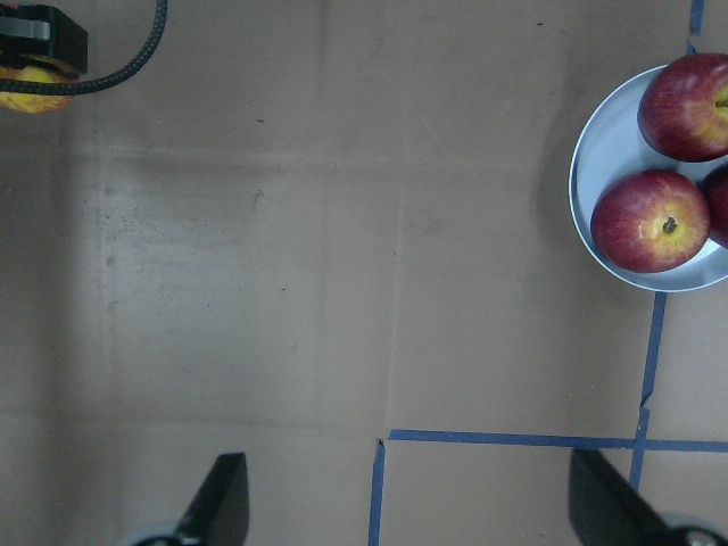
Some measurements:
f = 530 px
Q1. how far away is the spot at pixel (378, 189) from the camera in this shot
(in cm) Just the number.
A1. 44.3

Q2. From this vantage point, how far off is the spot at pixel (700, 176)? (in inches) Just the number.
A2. 17.0

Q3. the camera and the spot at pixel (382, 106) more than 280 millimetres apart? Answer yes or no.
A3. Yes

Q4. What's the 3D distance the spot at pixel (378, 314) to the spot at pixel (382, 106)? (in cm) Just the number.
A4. 17.6

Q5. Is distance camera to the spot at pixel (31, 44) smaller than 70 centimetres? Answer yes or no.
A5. Yes

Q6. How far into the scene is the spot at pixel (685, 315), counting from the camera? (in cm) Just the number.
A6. 46.4

